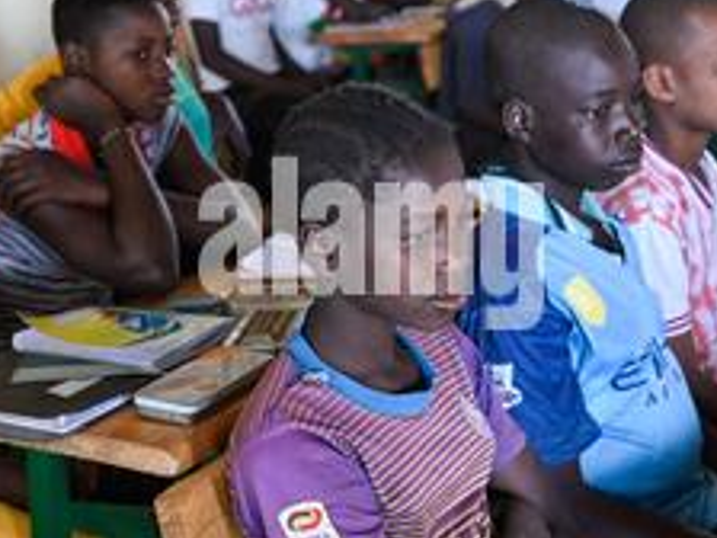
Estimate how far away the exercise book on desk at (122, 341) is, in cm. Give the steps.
Opposite edges: (12, 336), (223, 336)
Real span ~ 25.8 cm
Span in pixels = 223 - 12 = 211 px
Focal length ~ 1390 px
Depth = focal length * real span / span in pixels = 1390 * 25.8 / 211 = 170.0 cm
